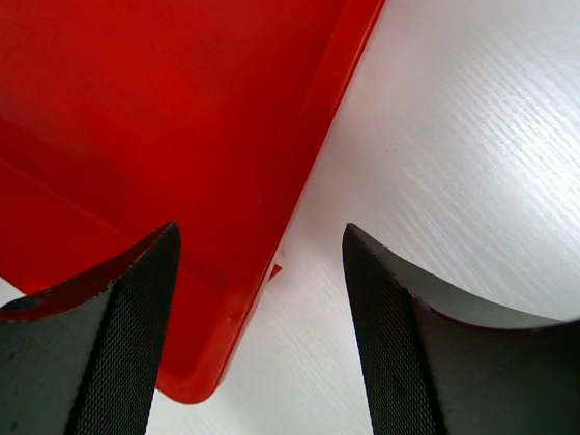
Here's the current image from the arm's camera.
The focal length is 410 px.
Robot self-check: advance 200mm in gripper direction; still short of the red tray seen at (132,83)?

no

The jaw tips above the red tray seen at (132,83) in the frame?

no

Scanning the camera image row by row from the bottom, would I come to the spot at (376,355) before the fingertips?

yes

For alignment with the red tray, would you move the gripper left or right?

left

